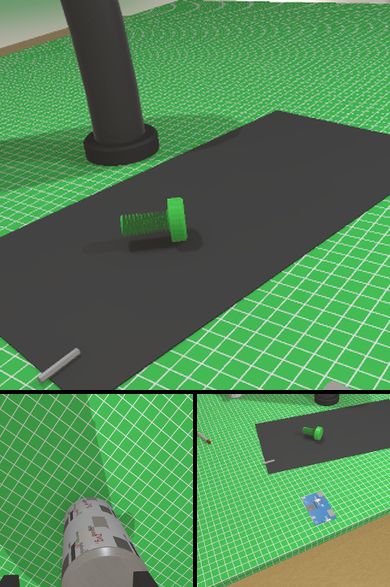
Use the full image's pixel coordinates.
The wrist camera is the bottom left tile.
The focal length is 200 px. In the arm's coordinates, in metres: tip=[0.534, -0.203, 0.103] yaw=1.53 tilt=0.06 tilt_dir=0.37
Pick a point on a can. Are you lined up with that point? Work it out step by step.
Can: at (97, 547)
Where the gripper would land: (71, 503)
Offset right in the image ≈ 0.016 m
Offset up in the image ≈ 0.008 m (measured in the arm's xy plane; from this camera angle, the point appears below the landing spot)
Image right, in the arm's axes = (cos(yaw), sin(yaw)) = (cos(1.53), sin(1.53)) = (0.041, 0.999)
Image up, in the arm's axes = (-sin(yaw), cos(yaw)) = (-0.999, 0.041)
Move = offset right × image right + offset up × image up = 0.016 × (0.041, 0.999) + 0.008 × (-0.999, 0.041) = (-0.007, 0.016) m
Target = tip + move = (0.534, -0.203) + (-0.007, 0.016) = (0.527, -0.187) m
Length of the move = √((-0.007)² + 0.016²) = 0.017 m
Lined up (within 0.02 m)? 0.017 < 0.02, so yes
